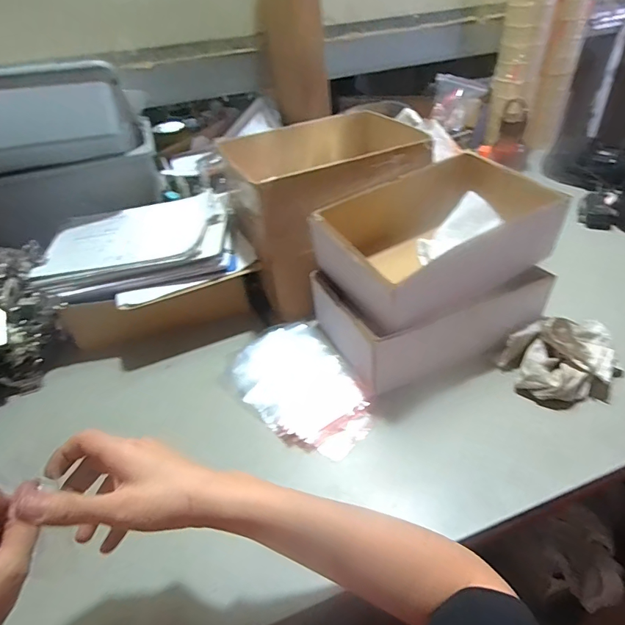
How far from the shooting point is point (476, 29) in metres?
1.07

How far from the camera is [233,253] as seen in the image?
717 mm

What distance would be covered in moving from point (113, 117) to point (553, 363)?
2.739 ft

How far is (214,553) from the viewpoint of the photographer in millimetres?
471

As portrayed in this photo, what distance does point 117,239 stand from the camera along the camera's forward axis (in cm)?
73.1

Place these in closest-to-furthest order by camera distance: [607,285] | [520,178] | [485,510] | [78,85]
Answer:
[485,510], [520,178], [78,85], [607,285]

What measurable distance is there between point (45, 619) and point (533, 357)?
2.107 feet

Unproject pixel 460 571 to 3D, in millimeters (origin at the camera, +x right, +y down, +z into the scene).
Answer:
(119, 208, 318)

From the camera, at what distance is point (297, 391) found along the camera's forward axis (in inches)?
23.07

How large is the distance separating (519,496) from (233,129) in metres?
1.00

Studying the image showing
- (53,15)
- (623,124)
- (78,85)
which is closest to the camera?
(78,85)

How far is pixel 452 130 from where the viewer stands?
3.792ft

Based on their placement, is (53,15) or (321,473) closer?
(321,473)

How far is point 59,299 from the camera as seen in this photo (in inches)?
25.63

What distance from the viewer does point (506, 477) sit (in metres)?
0.47

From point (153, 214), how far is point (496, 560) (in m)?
0.96

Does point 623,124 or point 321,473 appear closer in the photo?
point 321,473

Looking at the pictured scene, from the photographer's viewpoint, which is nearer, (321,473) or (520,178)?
(321,473)

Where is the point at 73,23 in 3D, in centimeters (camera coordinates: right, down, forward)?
(-65.3, -79.0, 122.7)

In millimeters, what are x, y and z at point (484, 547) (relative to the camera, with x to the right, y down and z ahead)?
(355, 485, 817)

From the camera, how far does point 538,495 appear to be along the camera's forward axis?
445 millimetres

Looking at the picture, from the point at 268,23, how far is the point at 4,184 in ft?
1.99

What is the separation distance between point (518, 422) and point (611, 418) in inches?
18.75
